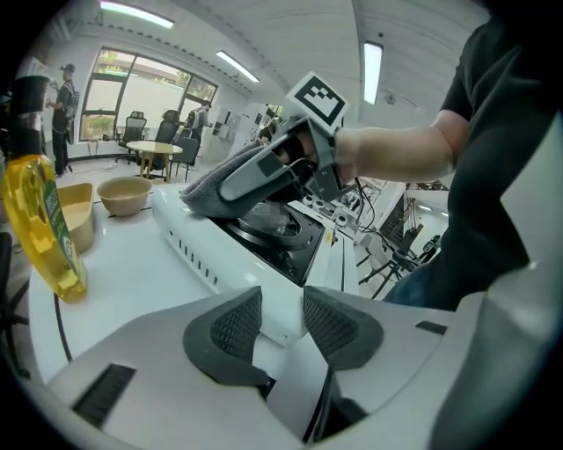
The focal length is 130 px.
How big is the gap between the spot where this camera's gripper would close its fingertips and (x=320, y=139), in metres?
0.163

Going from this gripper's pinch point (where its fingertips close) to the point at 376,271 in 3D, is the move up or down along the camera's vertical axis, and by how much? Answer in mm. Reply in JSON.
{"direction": "down", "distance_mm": 567}

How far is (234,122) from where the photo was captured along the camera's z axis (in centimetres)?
382.4

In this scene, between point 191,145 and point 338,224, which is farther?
point 338,224

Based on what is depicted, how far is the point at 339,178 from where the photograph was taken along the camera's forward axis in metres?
0.191

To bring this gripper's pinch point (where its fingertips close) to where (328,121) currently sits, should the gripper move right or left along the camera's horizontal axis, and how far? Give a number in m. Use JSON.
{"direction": "right", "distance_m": 0.048}

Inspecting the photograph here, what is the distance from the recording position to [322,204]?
3.652 metres

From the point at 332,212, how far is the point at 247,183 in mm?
3547

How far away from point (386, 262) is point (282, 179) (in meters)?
1.818

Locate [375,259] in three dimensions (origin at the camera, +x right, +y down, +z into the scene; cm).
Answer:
(123.7, 48.0, 153.2)

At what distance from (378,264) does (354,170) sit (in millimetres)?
1827

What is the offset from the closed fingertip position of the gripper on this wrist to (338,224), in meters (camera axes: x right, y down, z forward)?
(1.474, -0.033, 3.258)

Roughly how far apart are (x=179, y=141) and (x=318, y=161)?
94.50 inches

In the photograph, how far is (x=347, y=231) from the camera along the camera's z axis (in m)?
3.443

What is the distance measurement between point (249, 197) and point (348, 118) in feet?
15.059

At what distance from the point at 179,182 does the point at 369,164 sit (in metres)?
2.993

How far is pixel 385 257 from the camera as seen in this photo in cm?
134.1

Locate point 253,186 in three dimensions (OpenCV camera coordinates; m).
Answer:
(-0.035, -0.046, 0.159)

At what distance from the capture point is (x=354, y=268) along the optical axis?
1.331 feet

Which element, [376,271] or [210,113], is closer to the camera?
[376,271]

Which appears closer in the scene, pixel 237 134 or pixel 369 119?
pixel 369 119

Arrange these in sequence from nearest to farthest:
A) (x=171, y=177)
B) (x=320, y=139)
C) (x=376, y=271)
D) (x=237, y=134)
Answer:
(x=320, y=139)
(x=376, y=271)
(x=171, y=177)
(x=237, y=134)

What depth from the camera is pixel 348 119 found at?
9.979ft

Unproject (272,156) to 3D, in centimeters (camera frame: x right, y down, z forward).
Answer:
(-1.2, -7.8, 14.4)

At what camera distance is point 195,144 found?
1822 mm

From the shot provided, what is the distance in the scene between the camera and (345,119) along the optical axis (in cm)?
313.6

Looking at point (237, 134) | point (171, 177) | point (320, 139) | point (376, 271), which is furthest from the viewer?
point (237, 134)
